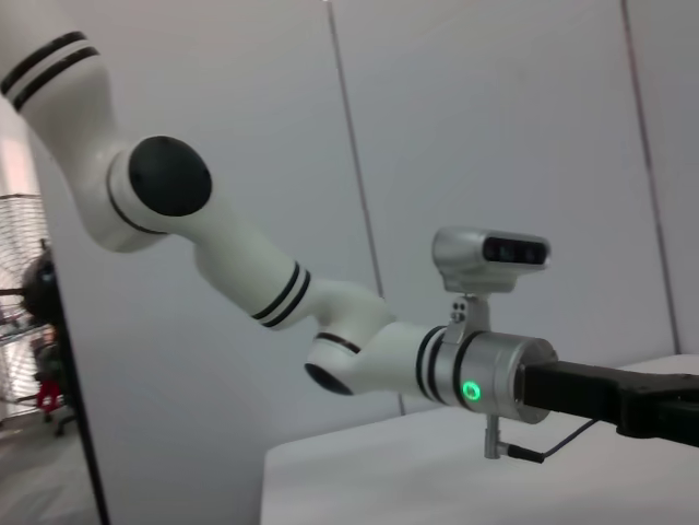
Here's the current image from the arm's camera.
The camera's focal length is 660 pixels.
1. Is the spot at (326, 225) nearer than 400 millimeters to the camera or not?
No.
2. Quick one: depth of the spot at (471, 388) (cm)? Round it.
50
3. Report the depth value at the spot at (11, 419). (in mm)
4506
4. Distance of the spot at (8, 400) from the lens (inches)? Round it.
178
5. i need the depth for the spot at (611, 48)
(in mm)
920
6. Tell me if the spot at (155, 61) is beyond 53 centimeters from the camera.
Yes.
